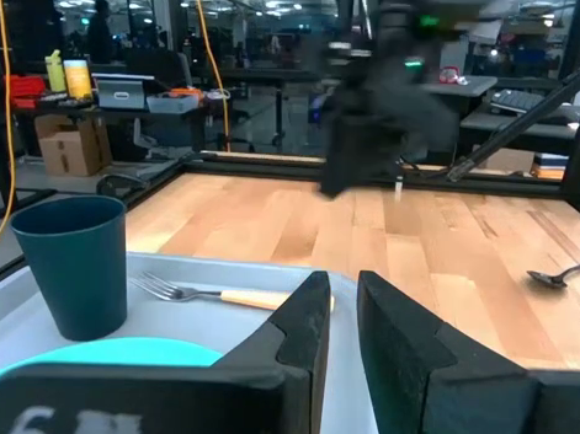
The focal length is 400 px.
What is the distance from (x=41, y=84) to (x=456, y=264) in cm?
252.8

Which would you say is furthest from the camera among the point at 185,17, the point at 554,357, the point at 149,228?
the point at 185,17

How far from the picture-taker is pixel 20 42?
11.080 feet

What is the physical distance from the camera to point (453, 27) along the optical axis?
1.006ft

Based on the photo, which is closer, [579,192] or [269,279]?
[269,279]

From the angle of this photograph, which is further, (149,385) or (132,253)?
(132,253)

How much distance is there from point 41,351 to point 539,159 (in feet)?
3.694

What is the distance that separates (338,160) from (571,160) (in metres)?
0.559

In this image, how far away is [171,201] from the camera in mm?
691

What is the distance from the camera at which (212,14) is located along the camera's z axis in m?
3.722

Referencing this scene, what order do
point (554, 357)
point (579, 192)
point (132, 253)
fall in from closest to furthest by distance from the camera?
point (554, 357) < point (132, 253) < point (579, 192)

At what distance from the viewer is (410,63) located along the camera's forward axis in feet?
1.094

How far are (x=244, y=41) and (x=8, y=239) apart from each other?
100.18 inches

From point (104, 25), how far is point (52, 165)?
1392 mm

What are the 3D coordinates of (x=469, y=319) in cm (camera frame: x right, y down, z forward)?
(18.0, 10.2, 38.9)

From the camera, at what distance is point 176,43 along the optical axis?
369.6 centimetres

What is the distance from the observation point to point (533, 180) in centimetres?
75.0

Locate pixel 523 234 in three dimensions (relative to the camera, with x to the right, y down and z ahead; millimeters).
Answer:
(350, 26, 579)

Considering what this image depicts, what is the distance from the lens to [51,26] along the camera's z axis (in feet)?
12.067

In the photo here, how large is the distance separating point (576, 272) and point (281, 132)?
3571 mm

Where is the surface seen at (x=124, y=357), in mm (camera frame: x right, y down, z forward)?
(-126, 107, 307)

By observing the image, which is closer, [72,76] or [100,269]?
[100,269]

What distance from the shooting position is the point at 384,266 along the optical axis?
49.0cm
